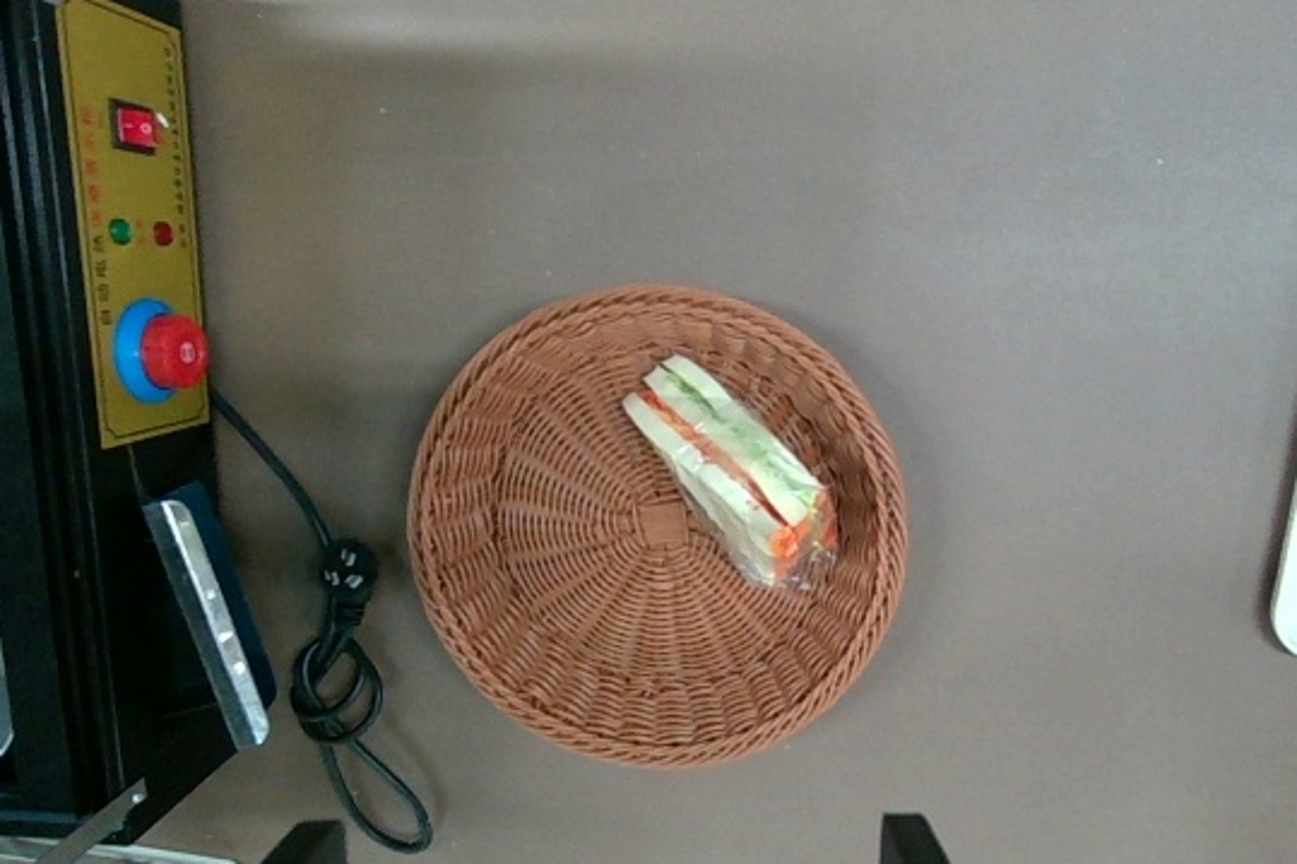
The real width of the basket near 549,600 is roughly 12 inches.
